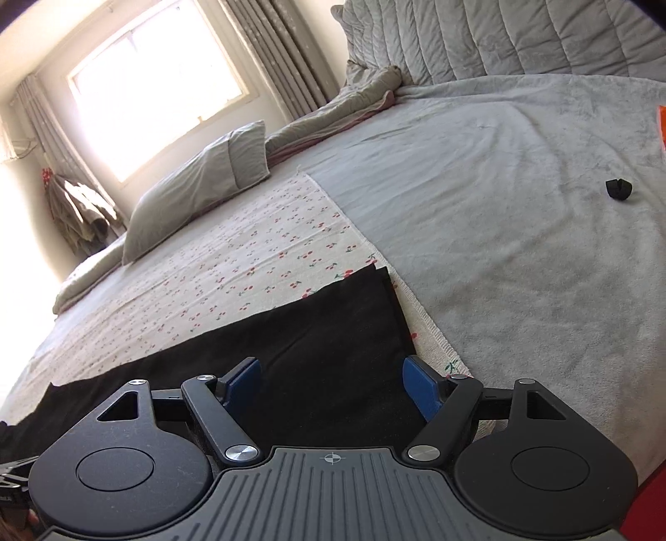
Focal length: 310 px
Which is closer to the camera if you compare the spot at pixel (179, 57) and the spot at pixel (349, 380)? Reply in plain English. Out of the spot at pixel (179, 57) and the spot at pixel (349, 380), closest to the camera is the spot at pixel (349, 380).
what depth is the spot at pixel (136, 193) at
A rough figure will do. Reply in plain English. The distance from the camera to the spot at pixel (136, 193) is 223 cm.
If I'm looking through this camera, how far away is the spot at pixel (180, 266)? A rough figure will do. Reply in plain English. The spot at pixel (180, 266) has a depth from the camera of 57 cm.
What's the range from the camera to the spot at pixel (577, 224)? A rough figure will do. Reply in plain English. The distance from the camera to the spot at pixel (577, 224) is 18 cm.
